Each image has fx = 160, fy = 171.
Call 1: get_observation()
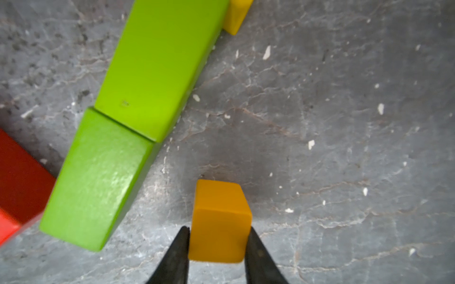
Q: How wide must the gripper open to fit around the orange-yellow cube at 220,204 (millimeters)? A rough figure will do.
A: About 29 millimeters
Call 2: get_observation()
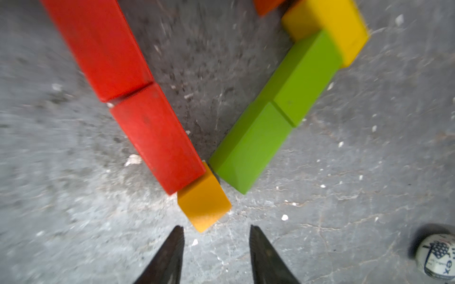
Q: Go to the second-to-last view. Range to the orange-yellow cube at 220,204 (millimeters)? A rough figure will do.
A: About 82 millimeters
